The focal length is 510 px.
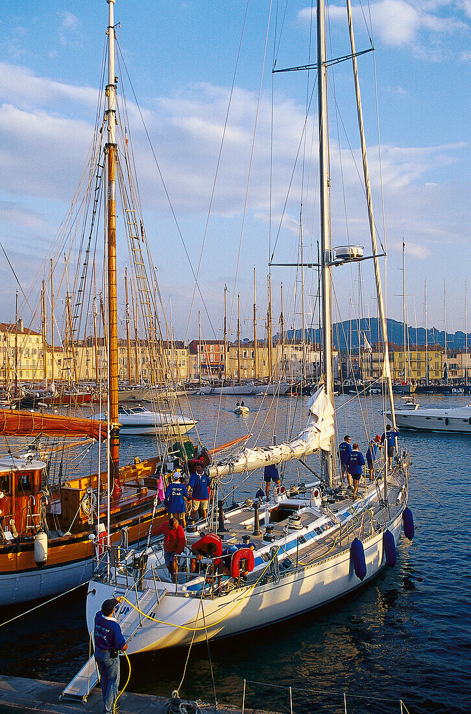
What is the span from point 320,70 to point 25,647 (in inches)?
770

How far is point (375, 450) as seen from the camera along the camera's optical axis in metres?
22.4

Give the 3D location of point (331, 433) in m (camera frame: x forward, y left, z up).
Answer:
(16.94, -3.20, -2.55)

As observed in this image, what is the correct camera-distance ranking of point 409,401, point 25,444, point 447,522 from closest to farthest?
point 25,444, point 447,522, point 409,401

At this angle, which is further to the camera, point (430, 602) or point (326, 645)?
point (430, 602)

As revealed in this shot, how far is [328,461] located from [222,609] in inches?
326

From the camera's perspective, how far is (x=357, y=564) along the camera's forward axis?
13211 millimetres

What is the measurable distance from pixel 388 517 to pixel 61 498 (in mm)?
10409

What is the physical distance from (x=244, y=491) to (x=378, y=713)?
17.1m

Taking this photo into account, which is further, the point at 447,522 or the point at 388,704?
the point at 447,522

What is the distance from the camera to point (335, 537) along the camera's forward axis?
1359 centimetres

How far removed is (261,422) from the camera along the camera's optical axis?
198ft

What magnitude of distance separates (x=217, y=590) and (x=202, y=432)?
137ft

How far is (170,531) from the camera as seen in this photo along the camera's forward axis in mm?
11125

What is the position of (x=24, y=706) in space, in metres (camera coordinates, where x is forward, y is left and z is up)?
(7.82, 3.26, -5.39)

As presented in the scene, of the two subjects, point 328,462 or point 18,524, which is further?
point 328,462

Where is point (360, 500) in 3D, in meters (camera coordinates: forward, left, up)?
(16.41, -4.04, -4.63)

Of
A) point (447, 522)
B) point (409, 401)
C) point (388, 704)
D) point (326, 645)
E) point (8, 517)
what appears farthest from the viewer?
point (409, 401)

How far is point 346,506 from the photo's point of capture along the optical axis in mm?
15836

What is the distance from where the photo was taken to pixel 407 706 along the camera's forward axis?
31.9 ft

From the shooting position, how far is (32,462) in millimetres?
15078

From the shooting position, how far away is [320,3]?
17.4 metres

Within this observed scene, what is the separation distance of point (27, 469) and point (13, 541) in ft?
6.49
